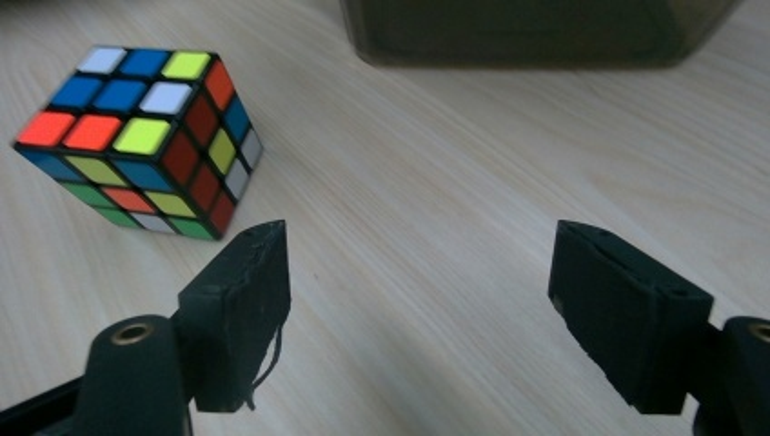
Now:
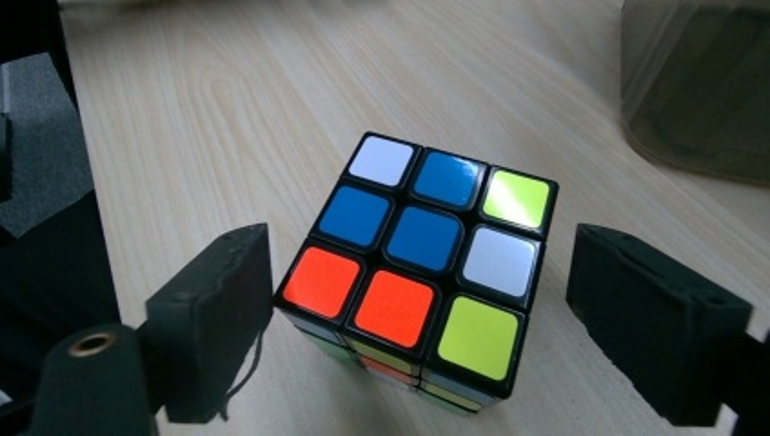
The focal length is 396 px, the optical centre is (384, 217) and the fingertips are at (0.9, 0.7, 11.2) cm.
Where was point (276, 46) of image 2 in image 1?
[89, 30]
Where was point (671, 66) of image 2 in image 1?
out of view
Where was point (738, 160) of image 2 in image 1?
[438, 44]
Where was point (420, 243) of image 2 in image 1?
[116, 97]
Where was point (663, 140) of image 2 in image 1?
[373, 43]
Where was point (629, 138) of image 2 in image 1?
[355, 50]
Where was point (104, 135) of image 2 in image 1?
out of view
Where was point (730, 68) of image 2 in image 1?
out of view
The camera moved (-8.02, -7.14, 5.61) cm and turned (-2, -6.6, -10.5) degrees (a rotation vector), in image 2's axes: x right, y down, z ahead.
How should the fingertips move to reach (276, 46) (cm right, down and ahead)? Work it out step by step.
In image 1: (89, 30)
Lens distortion: small
Without the rotation = (89, 30) rotated by (2, 6.6, 10.5) degrees = (187, -18)
Disparity in x = 187 − 276 = -89 px
Pixels from centre = 187 − 384 = -197 px
Depth = (focal length × move right − pixels from centre × move ahead) / disparity = (396 × (-8.02) − (-197) × 5.61) / (-89) = (-3175.92 − (-1105.17)) / (-89) = -2070.75 / (-89) = 23.3 cm
Right of the camera = (x − centre x) × depth / focal length = (276 − 384) × 23.3 / 396 = -6.4 cm
Down from the camera = (y − centre y) × depth / focal length = (46 − 217) × 23.3 / 396 = -10.1 cm
From the fingertips = (right, down, depth) − fingertips = (-6.4, -10.1, 23.3) − (0.9, 0.7, 11.2) = (-7.3, -10.8, 12.1) cm
Between the fingers? no
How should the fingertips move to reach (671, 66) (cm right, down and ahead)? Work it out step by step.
In image 1: out of view, so can't triangulate
Depth ≈ 13.8 cm
Right of the camera = (x − centre x) × depth / focal length = (671 − 384) × 13.8 / 396 = 10.0 cm
Down from the camera = (y − centre y) × depth / focal length = (66 − 217) × 13.8 / 396 = -5.3 cm
From the fingertips = (right, down, depth) − fingertips = (10.0, -5.3, 13.8) − (0.9, 0.7, 11.2) = (9.1, -6.0, 2.6) cm
Between the fingers? no
